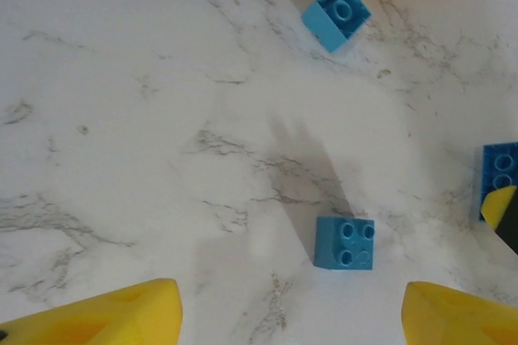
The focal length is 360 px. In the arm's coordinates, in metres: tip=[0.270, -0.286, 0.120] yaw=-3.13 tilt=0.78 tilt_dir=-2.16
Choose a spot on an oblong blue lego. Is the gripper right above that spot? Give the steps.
Oblong blue lego: pixel (505, 174)
Where the gripper would land: (193, 261)
Gap right in the picture ≈ 0.236 m
Gap up in the picture ≈ 0.060 m
Picture right, in the arm's axes = (cos(yaw), sin(yaw)) = (cos(-3.13), sin(-3.13)) = (-1.000, -0.012)
Picture up, in the arm's axes = (-sin(yaw), cos(yaw)) = (0.012, -1.000)
Move = gap right × picture right + gap up × picture up = 0.236 × (-1.000, -0.012) + 0.060 × (0.012, -1.000) = (-0.235, -0.063) m
New position = tip + move = (0.270, -0.286) + (-0.235, -0.063) = (0.035, -0.349) m
Length of the move = √((-0.235)² + (-0.063)²) = 0.243 m
Lined up (within 0.02 m)? 0.243 ≥ 0.02, so no
